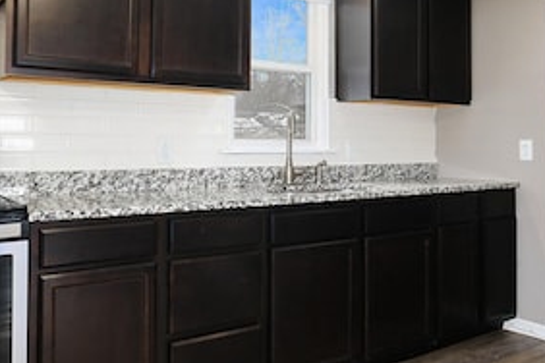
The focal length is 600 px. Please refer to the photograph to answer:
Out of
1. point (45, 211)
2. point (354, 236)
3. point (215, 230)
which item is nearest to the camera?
point (45, 211)

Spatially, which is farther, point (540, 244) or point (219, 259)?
point (540, 244)

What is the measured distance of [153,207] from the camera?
240 centimetres

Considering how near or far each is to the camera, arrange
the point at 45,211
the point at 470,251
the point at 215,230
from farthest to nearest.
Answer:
1. the point at 470,251
2. the point at 215,230
3. the point at 45,211

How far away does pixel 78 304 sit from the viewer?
224cm

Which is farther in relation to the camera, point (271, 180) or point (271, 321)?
point (271, 180)

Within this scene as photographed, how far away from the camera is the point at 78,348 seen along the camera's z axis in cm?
226

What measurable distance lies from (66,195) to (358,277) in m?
1.48

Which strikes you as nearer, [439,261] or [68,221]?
[68,221]

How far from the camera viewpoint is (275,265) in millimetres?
2780

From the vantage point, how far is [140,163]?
3016mm

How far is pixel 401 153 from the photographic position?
13.7ft

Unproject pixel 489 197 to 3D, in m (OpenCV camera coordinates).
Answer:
(1.36, 0.09, 3.75)

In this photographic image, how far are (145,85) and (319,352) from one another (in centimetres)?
152

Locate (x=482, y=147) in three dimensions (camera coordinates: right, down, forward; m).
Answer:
(1.43, -0.24, 4.07)

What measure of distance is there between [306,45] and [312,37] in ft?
0.23

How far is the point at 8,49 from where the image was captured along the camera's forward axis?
7.70 feet

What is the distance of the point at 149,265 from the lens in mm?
2402

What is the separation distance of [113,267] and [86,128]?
834mm

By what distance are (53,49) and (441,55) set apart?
2.55 meters

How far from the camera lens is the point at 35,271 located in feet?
7.04

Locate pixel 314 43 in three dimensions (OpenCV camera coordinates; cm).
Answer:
(27, -90, 380)

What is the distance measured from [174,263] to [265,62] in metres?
1.56
